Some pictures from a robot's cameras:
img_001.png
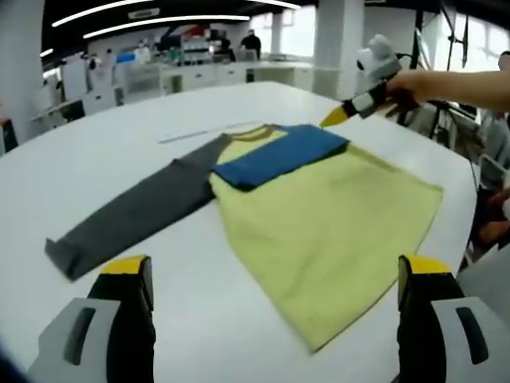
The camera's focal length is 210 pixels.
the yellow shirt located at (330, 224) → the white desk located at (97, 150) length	58.8cm
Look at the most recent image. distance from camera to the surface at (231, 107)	68.1cm
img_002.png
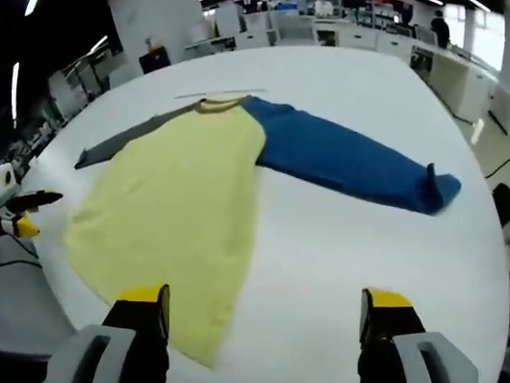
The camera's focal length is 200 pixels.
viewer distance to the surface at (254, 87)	45.3cm
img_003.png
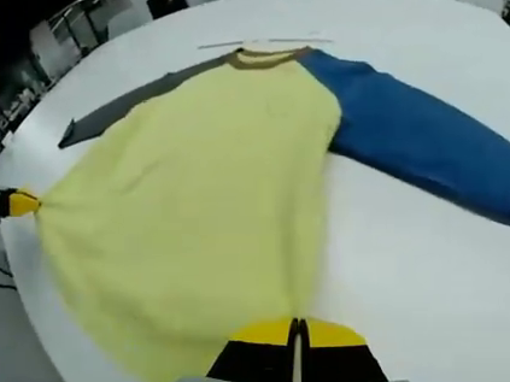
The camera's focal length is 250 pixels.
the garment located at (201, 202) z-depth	21.6cm
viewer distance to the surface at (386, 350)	11.7cm
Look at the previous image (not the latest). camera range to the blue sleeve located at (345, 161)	24.4cm
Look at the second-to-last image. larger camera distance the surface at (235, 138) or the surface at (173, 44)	the surface at (173, 44)
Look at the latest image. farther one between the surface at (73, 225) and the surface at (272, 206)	the surface at (73, 225)
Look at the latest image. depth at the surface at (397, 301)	13.2cm
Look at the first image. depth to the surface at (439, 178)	32.8cm
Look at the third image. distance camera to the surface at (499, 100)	19.3cm
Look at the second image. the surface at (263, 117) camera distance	34.0cm
